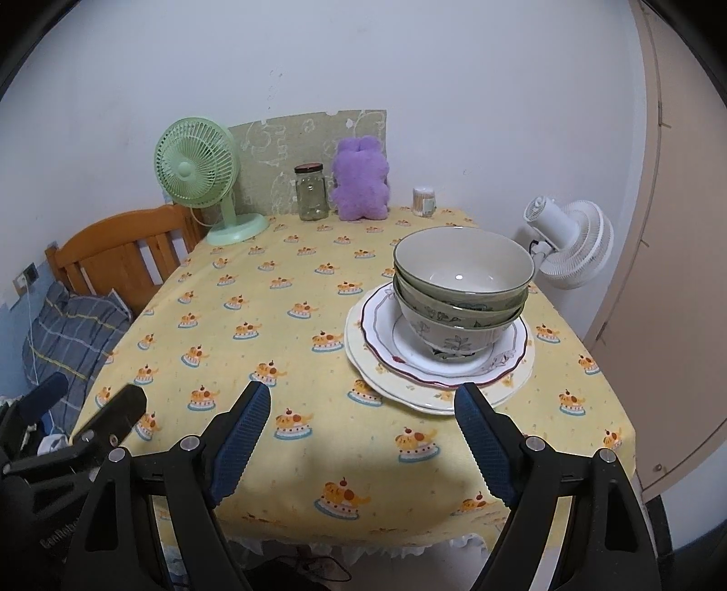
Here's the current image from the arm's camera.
distant one of the spot at (337, 550), the spot at (136, 285)	the spot at (136, 285)
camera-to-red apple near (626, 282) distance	not in frame
the purple plush toy z-depth	24.2 in
straight-line distance the spot at (474, 282) to the spot at (492, 205)	25.1 in
tabletop pixel	(282, 291)
green fan pixel	(200, 182)
